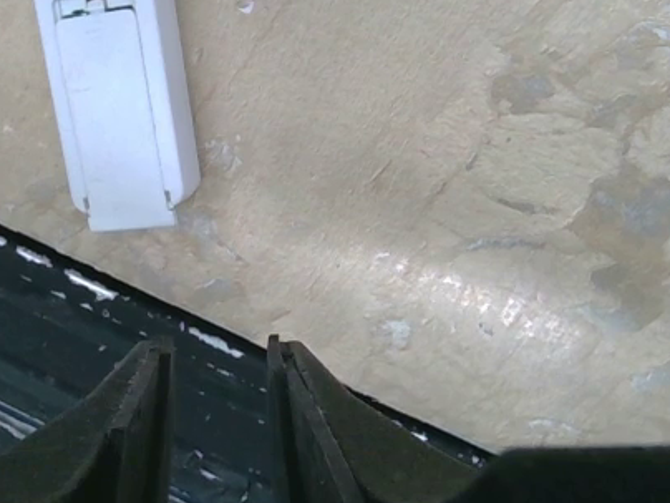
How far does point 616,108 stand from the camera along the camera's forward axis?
20.2cm

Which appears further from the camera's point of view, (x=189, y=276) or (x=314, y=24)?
(x=189, y=276)

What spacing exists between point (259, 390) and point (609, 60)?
0.461ft

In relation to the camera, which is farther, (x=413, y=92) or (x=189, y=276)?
(x=189, y=276)

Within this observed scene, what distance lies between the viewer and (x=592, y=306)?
22.0 centimetres

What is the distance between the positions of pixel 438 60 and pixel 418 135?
2.1 cm

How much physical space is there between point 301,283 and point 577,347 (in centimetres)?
8.3

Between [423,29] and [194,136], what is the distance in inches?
2.87

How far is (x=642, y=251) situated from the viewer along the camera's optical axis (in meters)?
0.214

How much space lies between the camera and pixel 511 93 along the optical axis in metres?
0.203

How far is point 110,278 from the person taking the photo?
0.232 metres

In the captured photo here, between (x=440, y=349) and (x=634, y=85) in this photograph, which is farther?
(x=440, y=349)

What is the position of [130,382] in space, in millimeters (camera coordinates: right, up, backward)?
(-32, -20, -110)

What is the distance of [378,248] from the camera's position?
220 mm

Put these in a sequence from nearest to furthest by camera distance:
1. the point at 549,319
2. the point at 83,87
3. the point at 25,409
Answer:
1. the point at 83,87
2. the point at 549,319
3. the point at 25,409

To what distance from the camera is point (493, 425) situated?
235mm

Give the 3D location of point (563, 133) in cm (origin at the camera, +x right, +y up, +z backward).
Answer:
(6.1, 3.2, -20.5)

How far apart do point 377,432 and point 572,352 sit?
146 mm

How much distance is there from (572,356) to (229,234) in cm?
10.8

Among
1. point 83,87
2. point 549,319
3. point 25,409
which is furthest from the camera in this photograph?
point 25,409

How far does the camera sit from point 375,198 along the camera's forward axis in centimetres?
21.6

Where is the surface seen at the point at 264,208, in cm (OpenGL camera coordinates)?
(-2.2, 1.3, -22.0)

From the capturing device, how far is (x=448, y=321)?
22.6 cm
